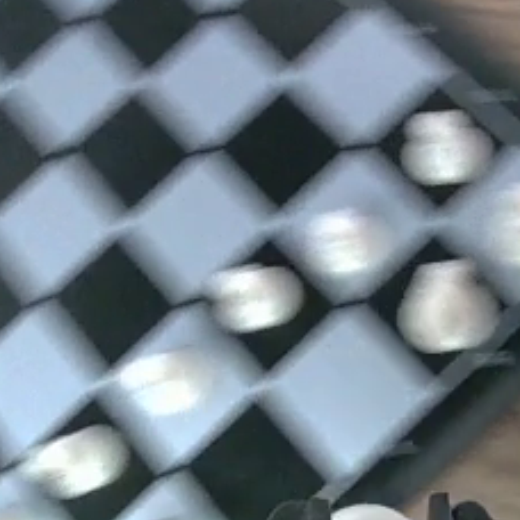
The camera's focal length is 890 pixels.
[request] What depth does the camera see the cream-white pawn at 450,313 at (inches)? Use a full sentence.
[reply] The camera sees the cream-white pawn at 450,313 at a depth of 9 in.
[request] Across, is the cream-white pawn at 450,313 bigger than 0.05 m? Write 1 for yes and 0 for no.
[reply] 0
